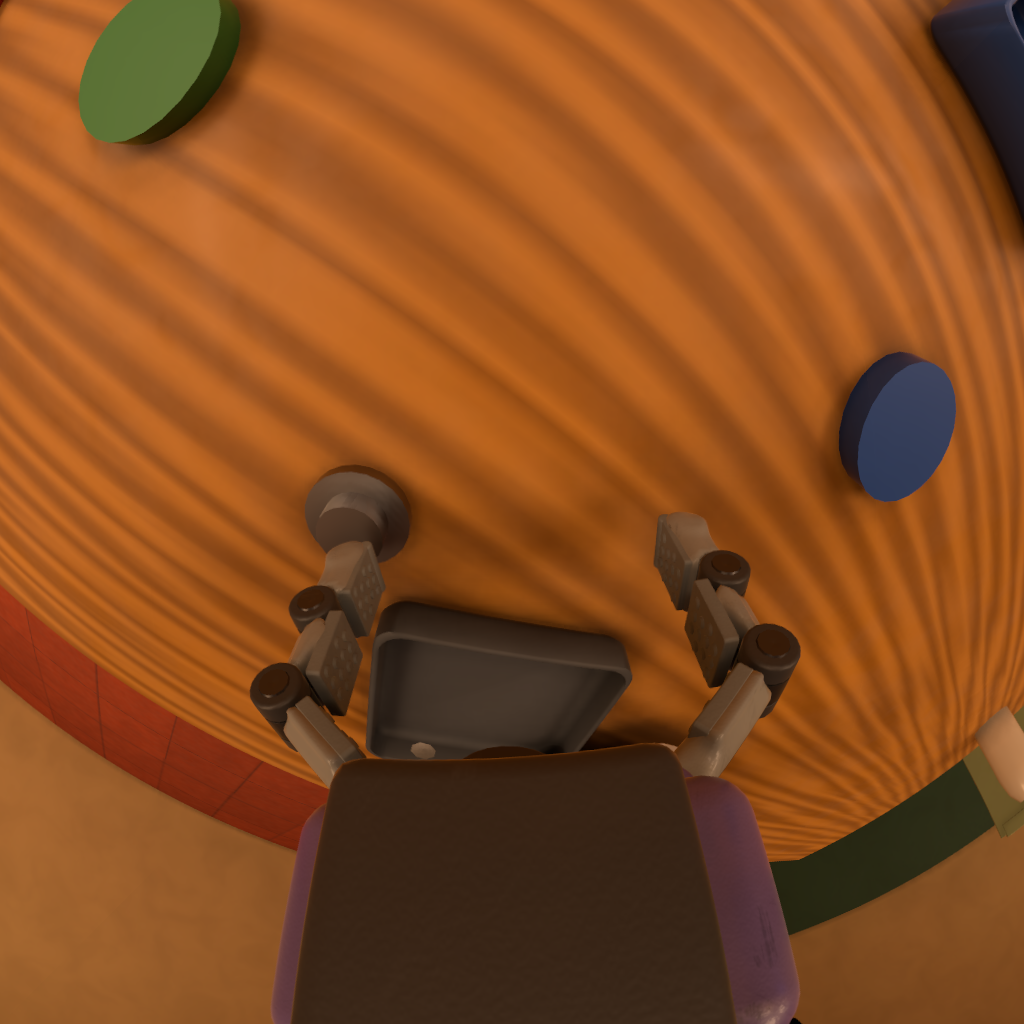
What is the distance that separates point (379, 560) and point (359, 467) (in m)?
0.03

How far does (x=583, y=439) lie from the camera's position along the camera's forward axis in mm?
136

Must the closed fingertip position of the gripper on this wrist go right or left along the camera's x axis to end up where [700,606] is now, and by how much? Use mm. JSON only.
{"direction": "right", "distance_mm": 41}

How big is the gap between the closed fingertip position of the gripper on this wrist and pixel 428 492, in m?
0.04

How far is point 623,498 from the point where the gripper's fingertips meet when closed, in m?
0.04

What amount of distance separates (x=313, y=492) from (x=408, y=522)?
0.106 feet

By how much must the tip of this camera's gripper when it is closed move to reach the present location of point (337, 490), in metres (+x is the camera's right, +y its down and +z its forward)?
(-0.056, -0.018, 0.008)

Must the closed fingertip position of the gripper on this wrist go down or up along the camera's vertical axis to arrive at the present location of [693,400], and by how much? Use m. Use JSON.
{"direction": "up", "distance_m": 0.045}

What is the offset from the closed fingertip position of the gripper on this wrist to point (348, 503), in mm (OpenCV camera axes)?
(-50, -14, 3)

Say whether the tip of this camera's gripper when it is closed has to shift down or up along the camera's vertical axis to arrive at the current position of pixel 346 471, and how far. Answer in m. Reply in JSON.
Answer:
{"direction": "up", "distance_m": 0.024}

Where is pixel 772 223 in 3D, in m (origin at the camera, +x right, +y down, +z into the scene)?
(0.074, -0.082, 0.100)

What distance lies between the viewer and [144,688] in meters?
0.21

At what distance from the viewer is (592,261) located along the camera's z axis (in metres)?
0.11

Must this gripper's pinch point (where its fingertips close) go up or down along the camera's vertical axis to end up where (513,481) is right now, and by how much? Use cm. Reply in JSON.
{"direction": "up", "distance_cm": 2.1}

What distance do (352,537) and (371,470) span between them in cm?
2.1

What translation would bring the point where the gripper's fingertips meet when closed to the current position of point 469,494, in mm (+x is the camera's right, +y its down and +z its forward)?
(-15, -17, 16)

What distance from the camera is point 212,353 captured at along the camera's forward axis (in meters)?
0.12

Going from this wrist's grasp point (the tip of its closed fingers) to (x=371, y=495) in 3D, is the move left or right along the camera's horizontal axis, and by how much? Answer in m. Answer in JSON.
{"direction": "left", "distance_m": 0.045}

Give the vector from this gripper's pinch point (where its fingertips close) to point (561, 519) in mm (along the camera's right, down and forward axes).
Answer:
(15, -9, 22)

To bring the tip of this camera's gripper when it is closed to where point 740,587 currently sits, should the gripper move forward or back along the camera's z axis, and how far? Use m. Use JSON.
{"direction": "back", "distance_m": 0.032}
